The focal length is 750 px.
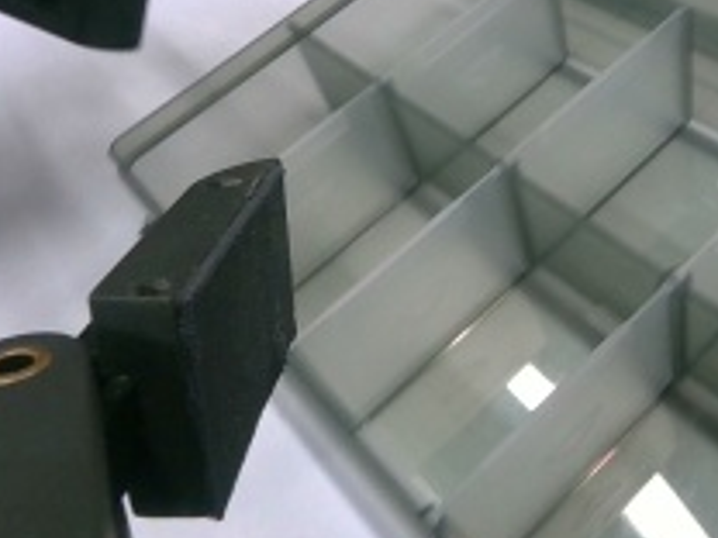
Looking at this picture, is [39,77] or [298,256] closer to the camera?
[298,256]

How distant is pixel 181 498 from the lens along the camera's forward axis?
3.14 inches

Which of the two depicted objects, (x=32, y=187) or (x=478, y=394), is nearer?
(x=478, y=394)

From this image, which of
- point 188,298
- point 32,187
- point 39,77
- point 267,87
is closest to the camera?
point 188,298

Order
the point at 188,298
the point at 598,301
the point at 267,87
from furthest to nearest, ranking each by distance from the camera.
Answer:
the point at 267,87 > the point at 598,301 > the point at 188,298

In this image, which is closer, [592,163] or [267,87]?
[592,163]

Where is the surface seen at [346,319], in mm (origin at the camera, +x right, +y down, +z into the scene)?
(-2, 10, 162)

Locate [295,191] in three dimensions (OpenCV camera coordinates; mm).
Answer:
(-16, -21, 200)

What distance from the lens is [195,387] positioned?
7.5 centimetres

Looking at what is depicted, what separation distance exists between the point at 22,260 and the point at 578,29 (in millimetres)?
202

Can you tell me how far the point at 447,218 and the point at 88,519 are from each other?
0.117m

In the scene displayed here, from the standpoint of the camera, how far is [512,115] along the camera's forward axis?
230mm

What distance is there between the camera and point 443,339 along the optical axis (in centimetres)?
19.0

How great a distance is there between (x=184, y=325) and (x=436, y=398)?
0.398 feet

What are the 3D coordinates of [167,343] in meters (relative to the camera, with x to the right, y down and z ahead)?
(-0.017, 0.007, 0.073)

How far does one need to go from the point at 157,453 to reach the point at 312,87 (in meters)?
0.184

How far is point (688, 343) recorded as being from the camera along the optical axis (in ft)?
0.511

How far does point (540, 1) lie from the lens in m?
0.213

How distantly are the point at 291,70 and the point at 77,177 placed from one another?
0.100 m

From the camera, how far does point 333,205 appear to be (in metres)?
0.211

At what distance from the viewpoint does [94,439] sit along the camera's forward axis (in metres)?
0.065

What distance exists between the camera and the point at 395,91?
0.643ft

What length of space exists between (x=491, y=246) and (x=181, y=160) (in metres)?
0.102
